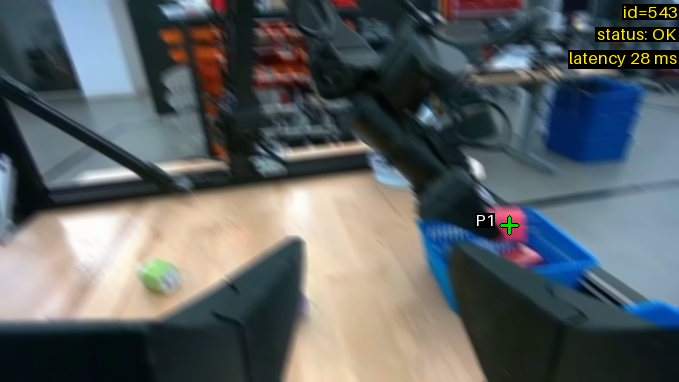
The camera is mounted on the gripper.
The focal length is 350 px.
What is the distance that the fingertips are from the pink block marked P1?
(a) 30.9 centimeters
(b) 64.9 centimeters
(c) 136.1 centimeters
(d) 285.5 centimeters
a
